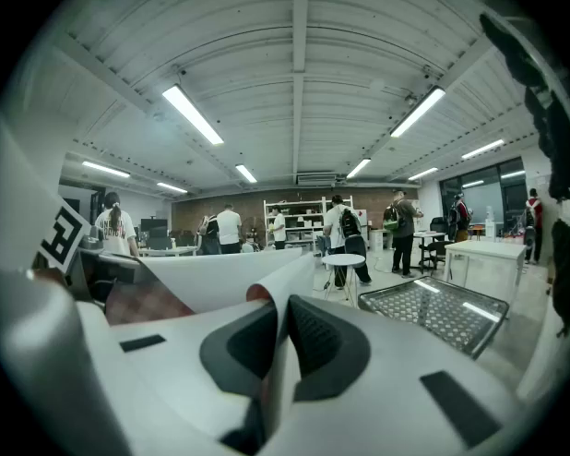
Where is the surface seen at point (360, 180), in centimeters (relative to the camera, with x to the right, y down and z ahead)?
(273.0, -174.1, 454.3)

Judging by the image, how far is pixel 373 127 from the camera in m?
2.014

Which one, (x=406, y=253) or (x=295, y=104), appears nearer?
(x=295, y=104)

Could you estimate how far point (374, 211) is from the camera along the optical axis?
4.525m

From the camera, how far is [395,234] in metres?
2.070

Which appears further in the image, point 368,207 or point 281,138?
point 368,207

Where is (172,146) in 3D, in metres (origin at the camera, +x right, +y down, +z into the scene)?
(-2.340, -1.691, 2.211)

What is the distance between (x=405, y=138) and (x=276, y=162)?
123.47 inches

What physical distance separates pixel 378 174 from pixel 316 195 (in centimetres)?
244.5

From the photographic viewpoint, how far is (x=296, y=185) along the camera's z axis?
15.102 feet

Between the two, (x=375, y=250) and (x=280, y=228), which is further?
(x=375, y=250)

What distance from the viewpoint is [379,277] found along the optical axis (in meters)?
2.244

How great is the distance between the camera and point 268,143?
8.606 ft

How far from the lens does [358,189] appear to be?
458.3 cm

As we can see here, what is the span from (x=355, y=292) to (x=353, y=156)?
10.603 feet

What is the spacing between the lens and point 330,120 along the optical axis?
1.975 meters

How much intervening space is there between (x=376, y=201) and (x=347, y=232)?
3.802 m
